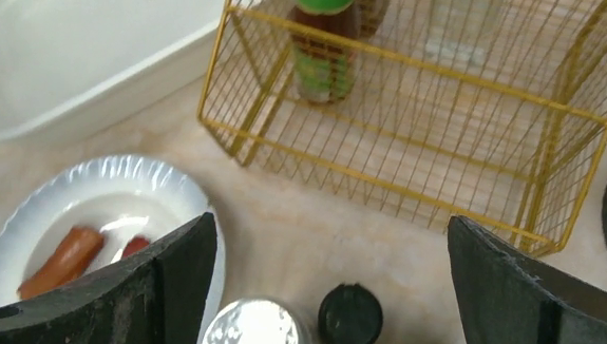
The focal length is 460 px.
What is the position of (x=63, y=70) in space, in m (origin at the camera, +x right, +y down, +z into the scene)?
(-0.253, -0.108, 0.502)

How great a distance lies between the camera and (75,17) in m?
0.524

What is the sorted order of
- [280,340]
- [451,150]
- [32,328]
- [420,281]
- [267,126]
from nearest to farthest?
[32,328], [280,340], [420,281], [451,150], [267,126]

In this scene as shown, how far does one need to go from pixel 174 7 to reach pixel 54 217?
25.2cm

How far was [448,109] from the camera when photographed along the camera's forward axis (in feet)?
1.400

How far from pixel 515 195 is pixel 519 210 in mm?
15

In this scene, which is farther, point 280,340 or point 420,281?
point 420,281

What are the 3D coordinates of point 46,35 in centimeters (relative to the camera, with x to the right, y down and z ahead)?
(-28.1, -15.1, 52.1)

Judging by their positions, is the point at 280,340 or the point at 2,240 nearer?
the point at 280,340

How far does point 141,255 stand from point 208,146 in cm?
35.1

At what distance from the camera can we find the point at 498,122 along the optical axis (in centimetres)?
41.5

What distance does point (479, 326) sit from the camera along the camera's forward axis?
112 millimetres

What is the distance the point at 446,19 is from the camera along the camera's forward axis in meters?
0.343

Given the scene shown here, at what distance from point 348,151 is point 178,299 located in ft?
1.065

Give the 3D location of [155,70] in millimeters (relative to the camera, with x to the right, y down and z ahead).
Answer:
(-128, -89, 408)

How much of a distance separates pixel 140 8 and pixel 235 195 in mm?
249

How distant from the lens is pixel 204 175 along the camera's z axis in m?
0.444

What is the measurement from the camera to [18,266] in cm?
40.4

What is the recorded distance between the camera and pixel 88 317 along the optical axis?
0.251 ft

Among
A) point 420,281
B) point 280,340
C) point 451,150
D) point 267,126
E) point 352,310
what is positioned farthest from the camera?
point 267,126

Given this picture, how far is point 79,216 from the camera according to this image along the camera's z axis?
42.1cm

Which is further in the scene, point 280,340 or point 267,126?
point 267,126

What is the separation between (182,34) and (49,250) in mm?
248
